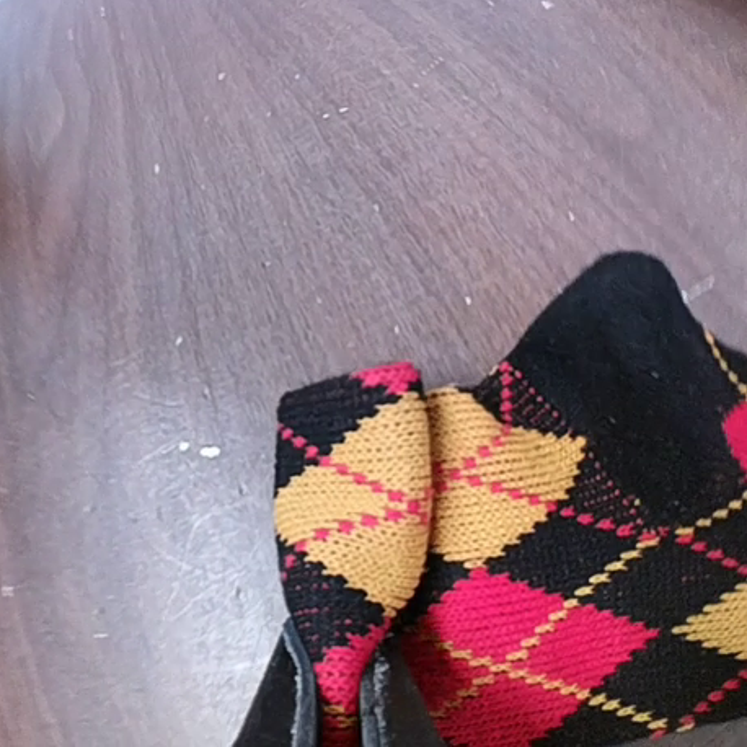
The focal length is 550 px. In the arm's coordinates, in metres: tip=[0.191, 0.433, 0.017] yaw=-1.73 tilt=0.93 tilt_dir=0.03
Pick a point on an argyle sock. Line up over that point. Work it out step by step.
Argyle sock: at (592, 539)
Going straight down, the gripper lands at: (348, 646)
Error right in the picture ~ 0.048 m
Error up in the picture ~ 0.016 m
Picture right, in the arm's axes = (cos(yaw), sin(yaw)) = (cos(-1.73), sin(-1.73)) = (-0.159, -0.987)
Picture up, in the arm's axes = (-sin(yaw), cos(yaw)) = (0.987, -0.159)
Move = error right * picture right + error up * picture up = 0.048 * (-0.159, -0.987) + 0.016 * (0.987, -0.159) = (0.008, -0.050) m
Goal = tip + move = (0.191, 0.433) + (0.008, -0.050) = (0.199, 0.383) m
Distance to move = sqrt(0.008**2 + (-0.050)**2) = 0.051 m
Already lined up (within 0.02 m)? 0.051 >= 0.02, so no
